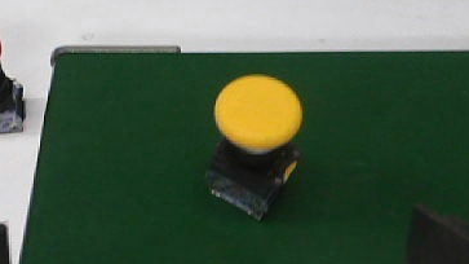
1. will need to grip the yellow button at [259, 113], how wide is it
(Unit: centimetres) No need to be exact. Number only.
4
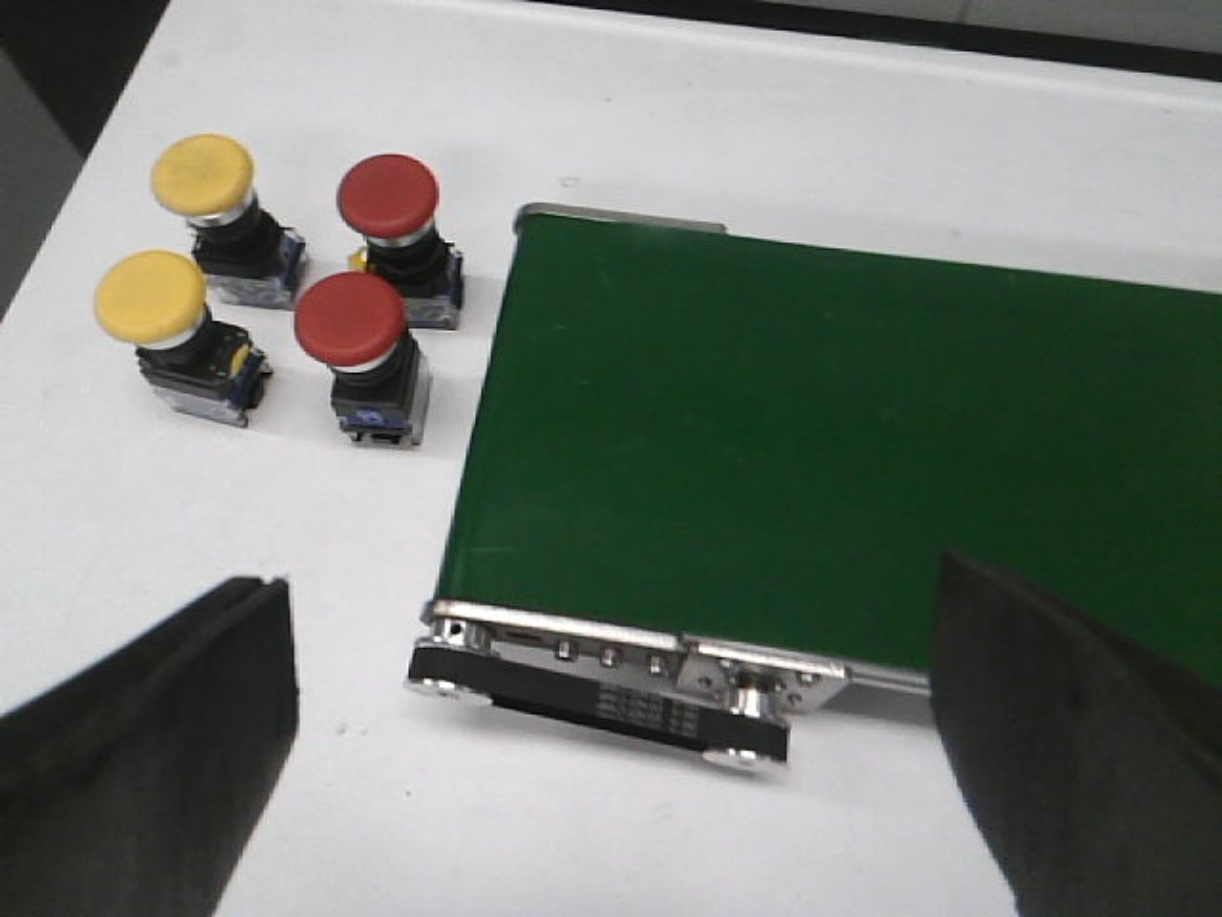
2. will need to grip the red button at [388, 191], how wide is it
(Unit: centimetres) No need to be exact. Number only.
4
